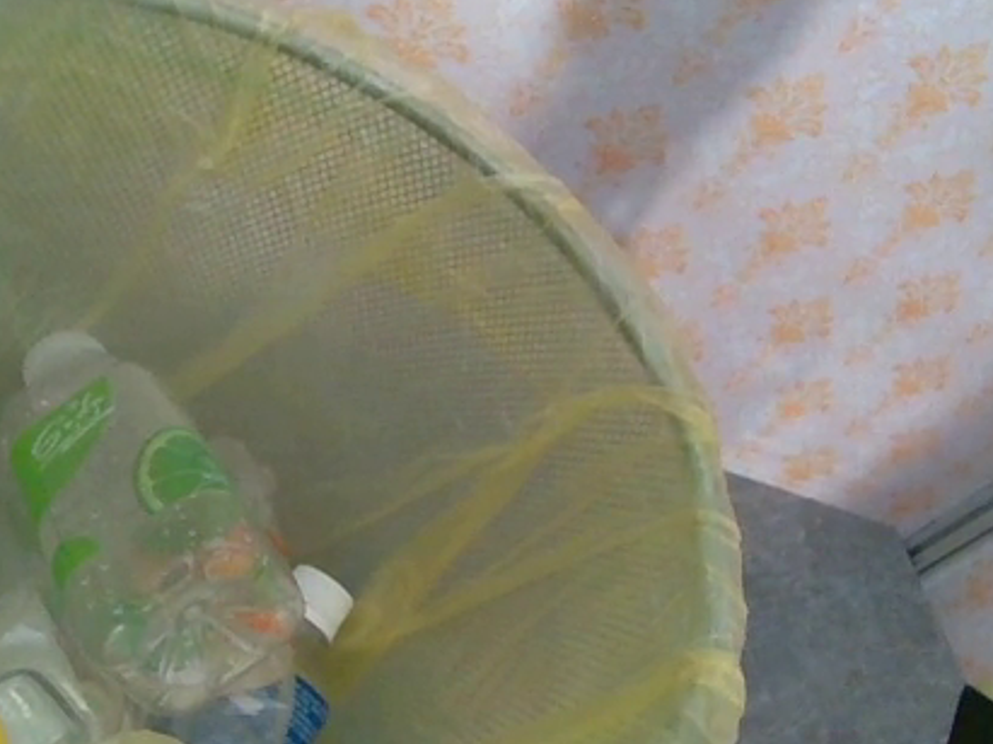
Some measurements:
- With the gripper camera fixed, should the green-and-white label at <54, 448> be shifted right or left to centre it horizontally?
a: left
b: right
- b
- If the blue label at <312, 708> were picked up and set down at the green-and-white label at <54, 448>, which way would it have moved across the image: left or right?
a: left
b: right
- a
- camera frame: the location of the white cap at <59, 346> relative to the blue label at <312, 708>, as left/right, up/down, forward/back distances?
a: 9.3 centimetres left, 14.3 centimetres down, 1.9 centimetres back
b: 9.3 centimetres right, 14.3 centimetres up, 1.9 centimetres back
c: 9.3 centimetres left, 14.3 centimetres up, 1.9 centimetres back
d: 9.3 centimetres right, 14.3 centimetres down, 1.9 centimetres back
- c
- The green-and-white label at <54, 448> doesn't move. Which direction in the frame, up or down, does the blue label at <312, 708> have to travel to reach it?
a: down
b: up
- b
